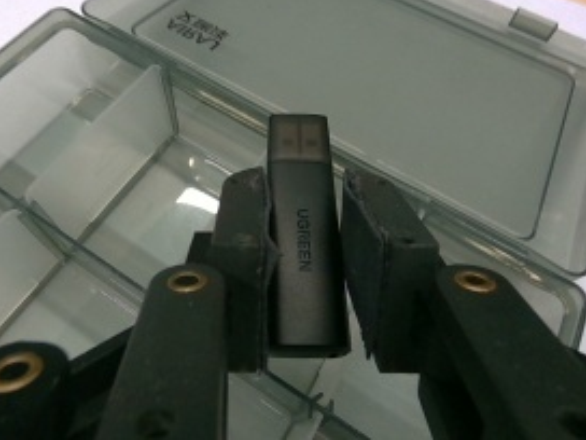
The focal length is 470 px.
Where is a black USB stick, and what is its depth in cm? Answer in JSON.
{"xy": [307, 309], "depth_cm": 8.4}
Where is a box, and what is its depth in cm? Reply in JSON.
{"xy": [1, 229], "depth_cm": 12.7}
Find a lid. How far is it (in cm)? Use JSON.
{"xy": [464, 93], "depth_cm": 20.7}
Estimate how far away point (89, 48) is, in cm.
18.3
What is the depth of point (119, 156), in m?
0.164
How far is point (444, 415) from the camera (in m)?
0.063
